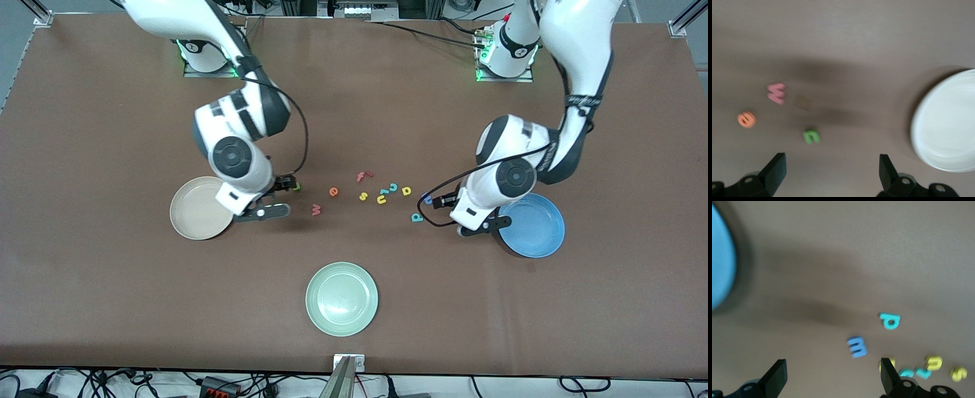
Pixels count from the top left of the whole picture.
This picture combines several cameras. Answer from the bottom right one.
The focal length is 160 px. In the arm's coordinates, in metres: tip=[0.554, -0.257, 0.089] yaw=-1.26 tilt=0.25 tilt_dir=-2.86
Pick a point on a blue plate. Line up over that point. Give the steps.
Blue plate: at (720, 271)
Going straight down, the gripper lands at: (838, 319)
Gap right in the image ~ -0.166 m
Gap up in the image ~ 0.082 m
Image right, in the arm's axes = (cos(yaw), sin(yaw)) = (cos(-1.26), sin(-1.26)) = (0.306, -0.952)
Image up, in the arm's axes = (-sin(yaw), cos(yaw)) = (0.952, 0.306)
Move = gap right * image right + gap up * image up = -0.166 * (0.306, -0.952) + 0.082 * (0.952, 0.306) = (0.027, 0.183) m
Target = tip + move = (0.554, -0.257) + (0.027, 0.183) = (0.581, -0.074) m
Distance to move = sqrt(0.027**2 + 0.183**2) = 0.185 m
Lined up to begin with (within 0.02 m)? 0.185 >= 0.02, so no
